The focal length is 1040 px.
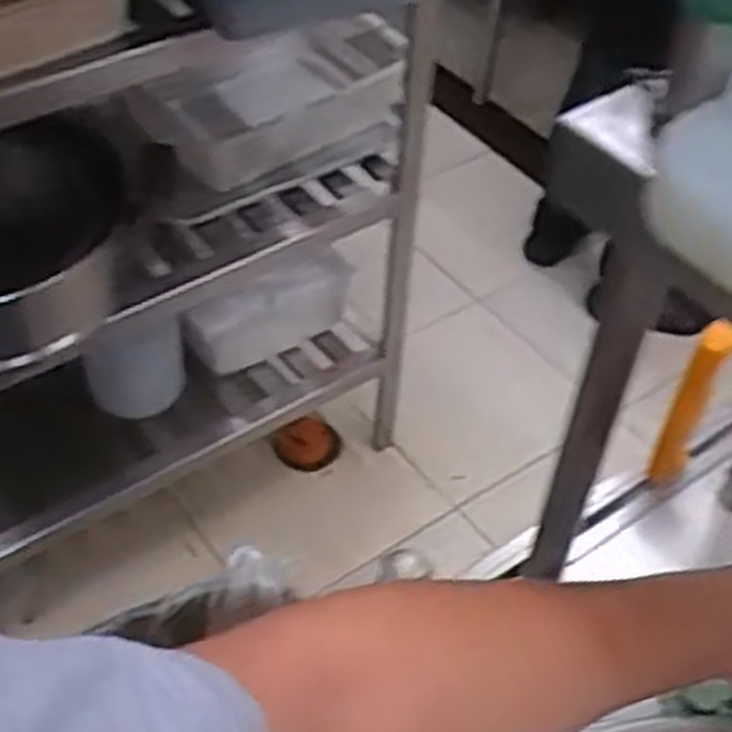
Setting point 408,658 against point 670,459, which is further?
point 670,459

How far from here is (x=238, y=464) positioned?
6.516 feet

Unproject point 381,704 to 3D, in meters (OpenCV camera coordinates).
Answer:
(0.006, 0.134, 0.400)

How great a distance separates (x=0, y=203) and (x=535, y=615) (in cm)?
129.9

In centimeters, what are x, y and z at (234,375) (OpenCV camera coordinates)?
(-22.8, 2.0, 180.8)

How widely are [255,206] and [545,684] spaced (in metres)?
1.200

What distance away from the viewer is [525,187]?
2729 millimetres

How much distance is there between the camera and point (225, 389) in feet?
5.734

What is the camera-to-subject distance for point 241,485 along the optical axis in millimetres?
1987

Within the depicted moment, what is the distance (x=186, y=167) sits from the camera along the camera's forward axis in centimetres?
151.6

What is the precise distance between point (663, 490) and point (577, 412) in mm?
336

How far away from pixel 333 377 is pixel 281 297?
169mm

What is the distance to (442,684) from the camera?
42.2cm

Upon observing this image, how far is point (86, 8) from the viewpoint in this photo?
1.074m

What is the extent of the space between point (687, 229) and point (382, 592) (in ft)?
0.622

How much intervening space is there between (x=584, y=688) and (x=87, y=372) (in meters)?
1.356

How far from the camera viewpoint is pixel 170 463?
168.9cm

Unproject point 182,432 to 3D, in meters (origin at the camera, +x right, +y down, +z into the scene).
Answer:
(-0.301, 0.112, 1.703)

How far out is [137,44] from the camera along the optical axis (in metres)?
1.146
